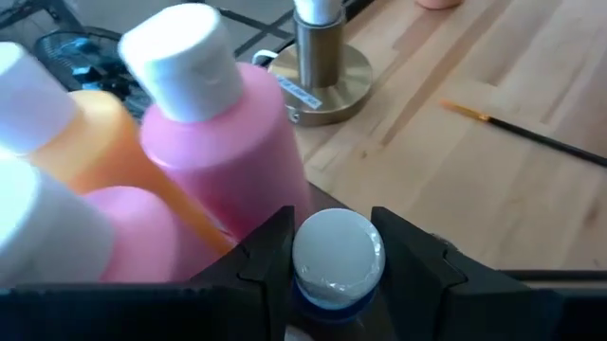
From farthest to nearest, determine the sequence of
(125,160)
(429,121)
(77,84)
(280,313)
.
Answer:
(77,84)
(429,121)
(125,160)
(280,313)

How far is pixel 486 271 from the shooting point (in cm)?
6.3

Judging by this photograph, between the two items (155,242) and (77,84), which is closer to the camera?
(155,242)

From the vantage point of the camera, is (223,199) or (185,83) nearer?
(185,83)

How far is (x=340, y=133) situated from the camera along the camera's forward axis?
0.881 ft

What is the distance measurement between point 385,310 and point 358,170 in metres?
0.10

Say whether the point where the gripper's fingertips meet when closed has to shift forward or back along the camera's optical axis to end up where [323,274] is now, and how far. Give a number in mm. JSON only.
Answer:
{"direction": "back", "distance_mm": 26}

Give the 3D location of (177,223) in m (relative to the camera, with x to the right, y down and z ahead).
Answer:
(-0.033, 0.013, 0.079)

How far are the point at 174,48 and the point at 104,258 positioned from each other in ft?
0.16

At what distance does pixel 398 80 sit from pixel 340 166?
113mm

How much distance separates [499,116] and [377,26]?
6.92 inches

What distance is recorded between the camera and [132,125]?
0.11 metres

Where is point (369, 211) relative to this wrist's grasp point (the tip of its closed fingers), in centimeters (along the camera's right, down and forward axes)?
(3.6, 0.9, 11.2)

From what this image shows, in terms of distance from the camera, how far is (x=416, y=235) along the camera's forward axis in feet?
0.27

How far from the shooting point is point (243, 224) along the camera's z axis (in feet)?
0.36

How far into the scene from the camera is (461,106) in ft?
0.87

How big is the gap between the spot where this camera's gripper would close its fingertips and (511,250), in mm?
147

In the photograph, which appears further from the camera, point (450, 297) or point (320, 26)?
point (320, 26)

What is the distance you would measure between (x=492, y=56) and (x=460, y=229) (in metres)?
0.19

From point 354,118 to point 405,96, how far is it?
0.177 feet

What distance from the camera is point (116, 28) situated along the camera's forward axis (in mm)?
2343

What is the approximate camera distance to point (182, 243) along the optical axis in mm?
76

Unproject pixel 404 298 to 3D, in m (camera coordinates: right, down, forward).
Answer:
(0.025, 0.032, 0.077)

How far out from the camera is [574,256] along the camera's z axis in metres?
0.18

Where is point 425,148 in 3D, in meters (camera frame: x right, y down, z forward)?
(0.096, -0.020, 0.246)

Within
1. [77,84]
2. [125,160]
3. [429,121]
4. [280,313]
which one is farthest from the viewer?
[77,84]

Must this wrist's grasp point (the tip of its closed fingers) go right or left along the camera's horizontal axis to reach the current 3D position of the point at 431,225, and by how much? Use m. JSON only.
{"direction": "right", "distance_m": 0.075}
